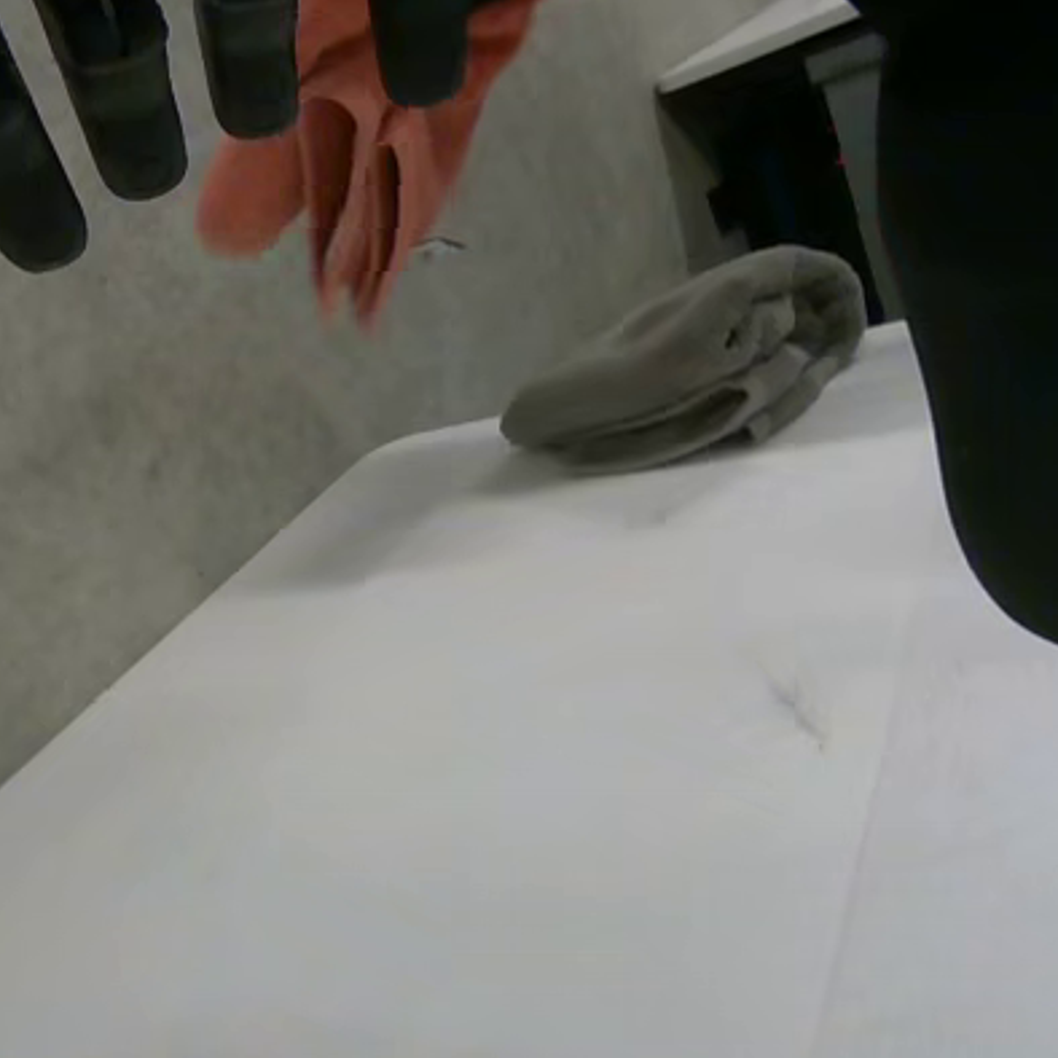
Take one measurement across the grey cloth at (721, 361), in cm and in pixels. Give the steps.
True size ≈ 22.8 cm
Endpoints: (553, 455), (861, 285)
Size in the image = sqrt((861 - 553)^2 + (455 - 285)^2) = 352 px
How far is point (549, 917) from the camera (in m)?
0.369
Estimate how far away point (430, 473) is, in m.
0.855
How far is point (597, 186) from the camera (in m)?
1.471
